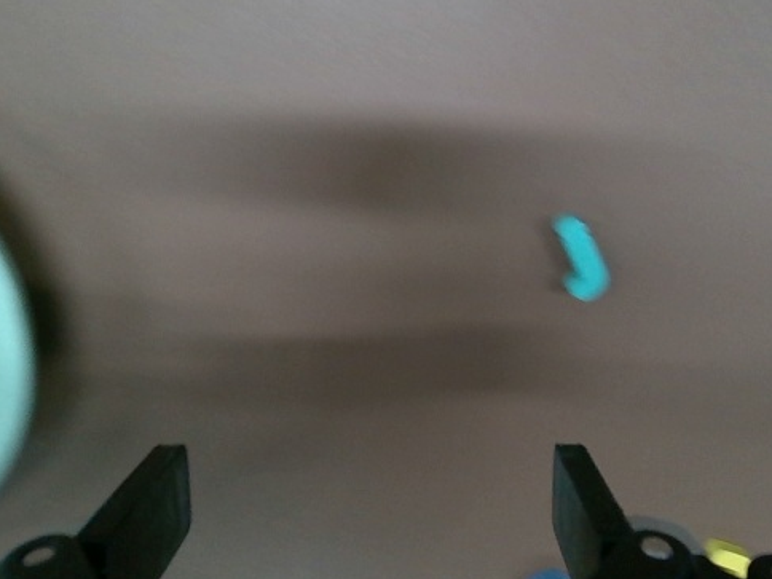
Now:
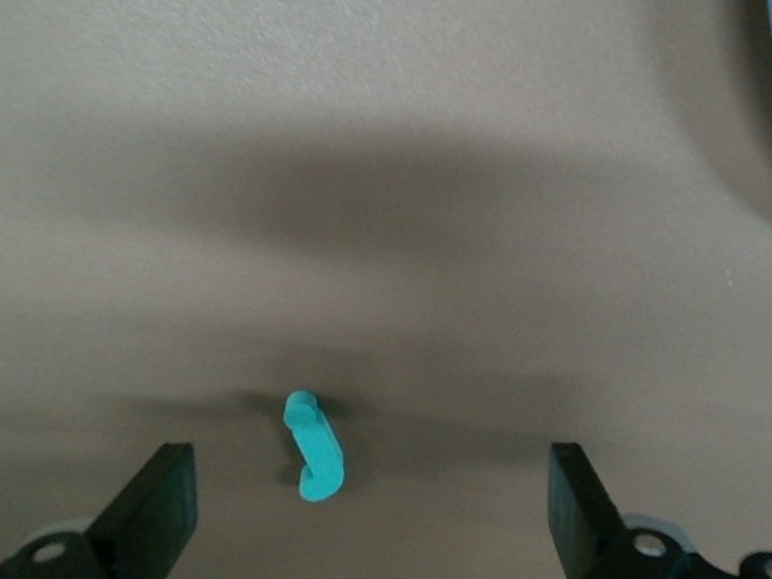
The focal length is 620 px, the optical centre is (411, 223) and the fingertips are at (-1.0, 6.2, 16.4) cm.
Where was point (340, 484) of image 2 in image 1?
[600, 281]
